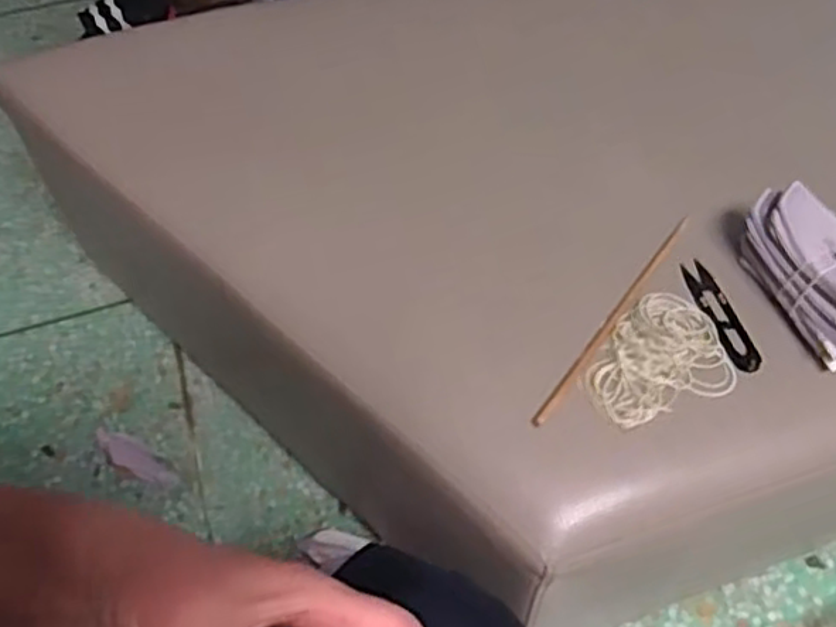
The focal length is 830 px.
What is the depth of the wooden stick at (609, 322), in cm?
64.8
